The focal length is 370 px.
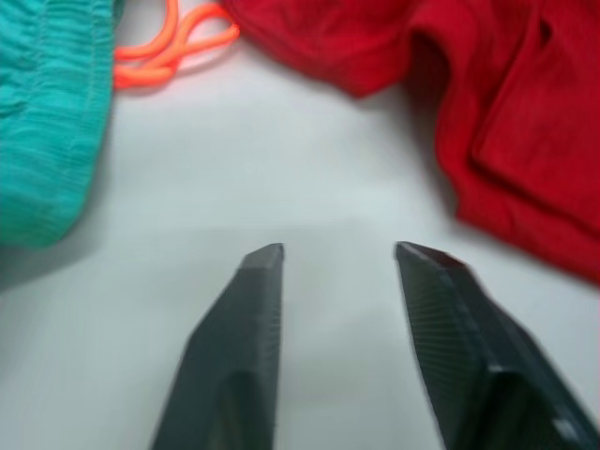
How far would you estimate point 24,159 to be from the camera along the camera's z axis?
0.117m

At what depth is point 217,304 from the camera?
2.66 inches

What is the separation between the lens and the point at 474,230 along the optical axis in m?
0.144

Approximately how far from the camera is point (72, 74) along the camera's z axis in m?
0.138

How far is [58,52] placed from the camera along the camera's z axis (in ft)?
0.455

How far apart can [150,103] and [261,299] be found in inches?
4.97

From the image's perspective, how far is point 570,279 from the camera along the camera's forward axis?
139mm

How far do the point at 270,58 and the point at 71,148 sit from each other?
0.309ft

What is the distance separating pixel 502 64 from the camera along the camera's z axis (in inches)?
5.90

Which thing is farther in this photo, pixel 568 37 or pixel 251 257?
pixel 568 37

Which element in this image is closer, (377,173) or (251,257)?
(251,257)

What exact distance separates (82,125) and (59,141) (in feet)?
0.034

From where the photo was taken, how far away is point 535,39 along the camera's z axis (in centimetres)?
15.2

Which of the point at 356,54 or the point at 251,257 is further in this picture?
the point at 356,54

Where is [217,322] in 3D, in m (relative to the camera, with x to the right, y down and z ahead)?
(-0.014, 0.017, 0.064)

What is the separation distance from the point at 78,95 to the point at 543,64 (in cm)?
18.7

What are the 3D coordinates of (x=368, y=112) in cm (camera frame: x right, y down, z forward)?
(3.0, -5.0, 16.3)

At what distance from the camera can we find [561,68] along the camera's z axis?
15.3cm

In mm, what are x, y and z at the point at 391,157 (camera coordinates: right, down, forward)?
(38, -28, 155)

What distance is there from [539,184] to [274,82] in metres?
0.118

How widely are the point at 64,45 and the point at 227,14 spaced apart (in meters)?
0.073
